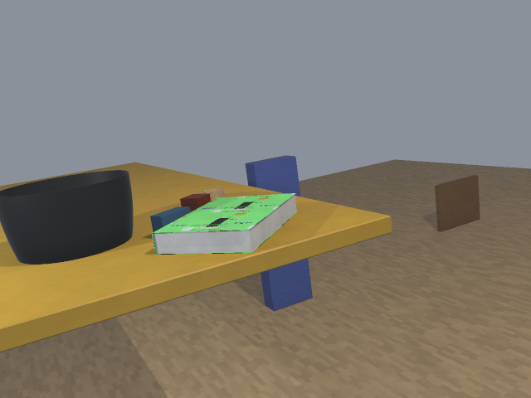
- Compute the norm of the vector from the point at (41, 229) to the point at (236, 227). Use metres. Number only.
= 0.31
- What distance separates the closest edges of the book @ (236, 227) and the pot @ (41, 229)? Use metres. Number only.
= 0.09
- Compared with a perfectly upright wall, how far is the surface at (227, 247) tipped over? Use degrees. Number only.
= 1
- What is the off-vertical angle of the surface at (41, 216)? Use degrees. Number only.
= 4
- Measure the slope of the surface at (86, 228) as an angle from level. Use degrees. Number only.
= 82
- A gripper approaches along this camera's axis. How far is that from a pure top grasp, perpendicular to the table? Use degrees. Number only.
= 79
